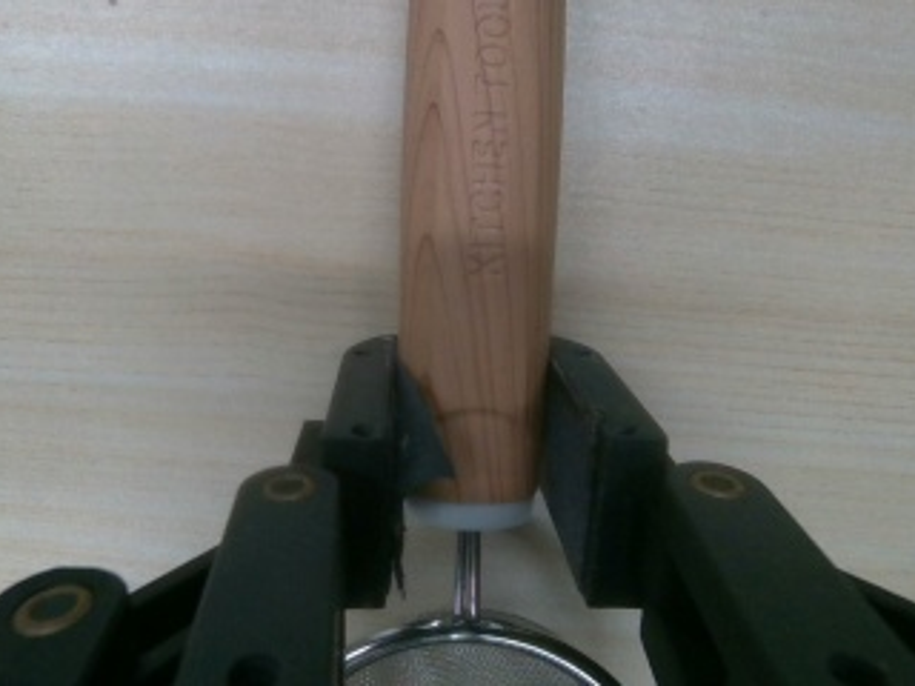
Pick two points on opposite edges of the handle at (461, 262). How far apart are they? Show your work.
Real size: about 2.0 cm
Opposite edges: (402, 260), (551, 265)
Size in the image = sqrt((551 - 402)^2 + (265 - 260)^2) = 149 px
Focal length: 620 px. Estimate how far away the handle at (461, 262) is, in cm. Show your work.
Depth = focal length * real size / size in the image = 620 * 2.0 / 149 = 8.3 cm
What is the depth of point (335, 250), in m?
0.114
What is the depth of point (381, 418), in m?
0.076
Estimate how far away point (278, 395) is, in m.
0.121
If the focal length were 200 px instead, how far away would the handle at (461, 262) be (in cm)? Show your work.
Depth = focal length * real size / size in the image = 200 * 2.0 / 149 = 2.7 cm
